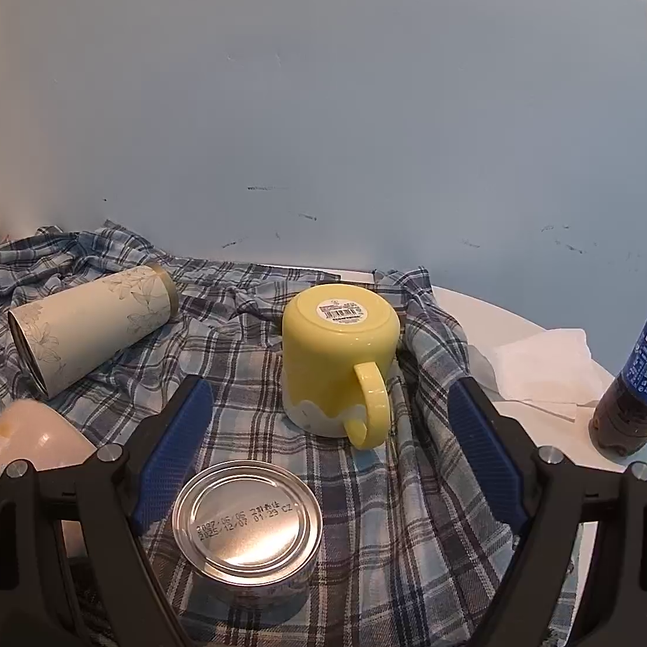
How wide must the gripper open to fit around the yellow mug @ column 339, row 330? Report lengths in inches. 2.9
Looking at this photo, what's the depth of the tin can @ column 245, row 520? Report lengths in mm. 124
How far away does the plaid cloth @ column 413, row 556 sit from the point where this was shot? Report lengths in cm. 15.2
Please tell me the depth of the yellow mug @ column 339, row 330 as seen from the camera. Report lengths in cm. 22.4
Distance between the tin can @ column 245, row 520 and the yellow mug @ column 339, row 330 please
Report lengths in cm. 12.9
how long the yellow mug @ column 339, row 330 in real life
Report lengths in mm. 115
